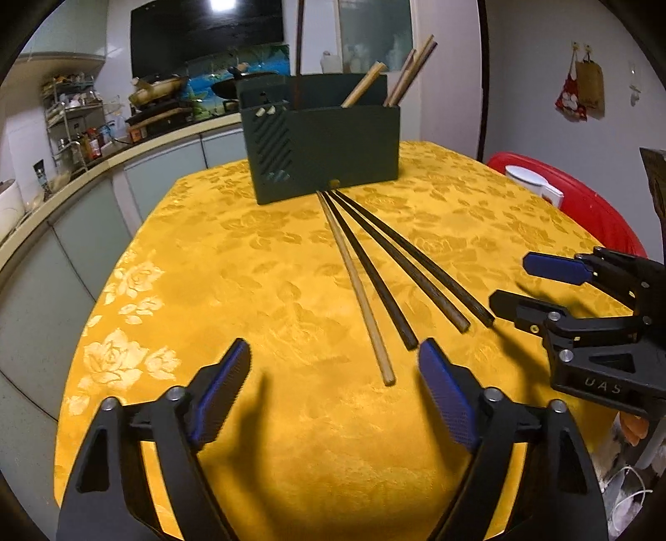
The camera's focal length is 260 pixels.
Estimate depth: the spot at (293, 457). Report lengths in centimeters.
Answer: 10.0 cm from the camera.
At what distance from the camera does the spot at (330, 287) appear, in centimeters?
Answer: Looks like 19.0 cm.
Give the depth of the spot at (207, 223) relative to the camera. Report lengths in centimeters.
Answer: 29.1 cm or so.
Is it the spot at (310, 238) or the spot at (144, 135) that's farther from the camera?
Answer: The spot at (144, 135) is more distant.
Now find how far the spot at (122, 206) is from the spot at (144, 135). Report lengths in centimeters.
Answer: Around 43.9 cm.
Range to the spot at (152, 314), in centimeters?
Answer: Looks like 17.5 cm.
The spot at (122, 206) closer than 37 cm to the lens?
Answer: No
